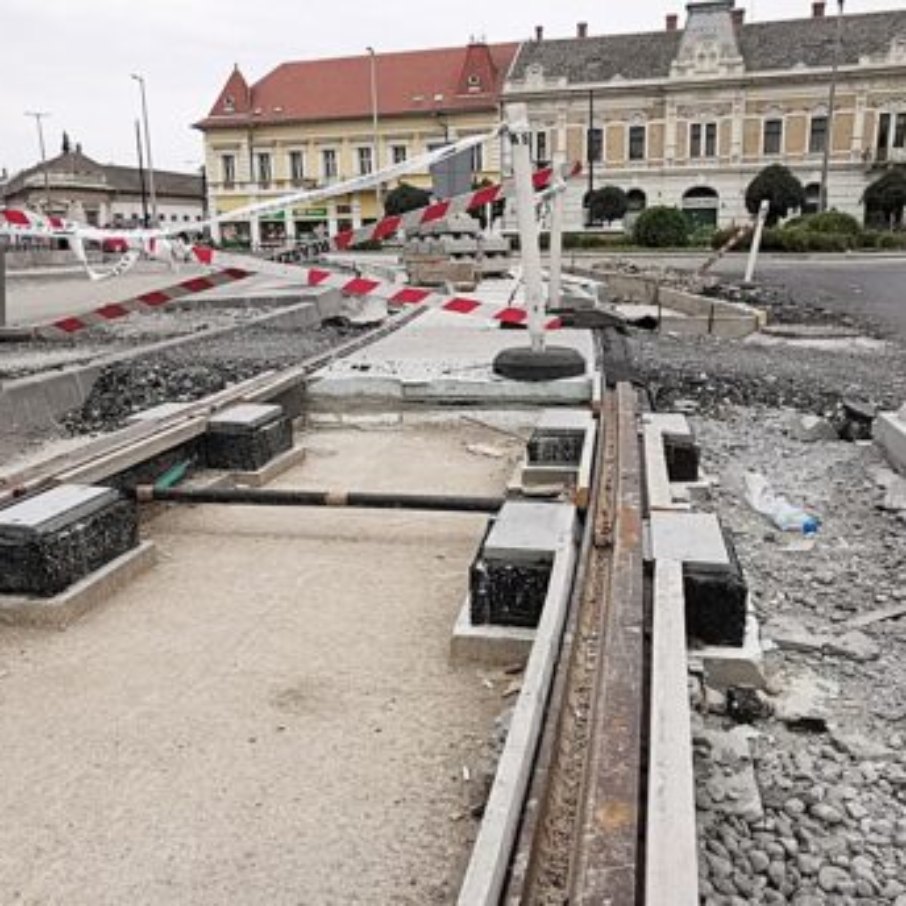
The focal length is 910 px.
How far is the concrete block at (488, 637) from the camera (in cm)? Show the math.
Edge pixels: (452, 627), (527, 659)
Physical size ≈ 27.0 cm
Size in the image = √((527 − 452)² + (659 − 627)²) = 82 px
Depth = focal length × physical size ÷ size in the image = 910 × 27.0 ÷ 82 = 299.6 cm
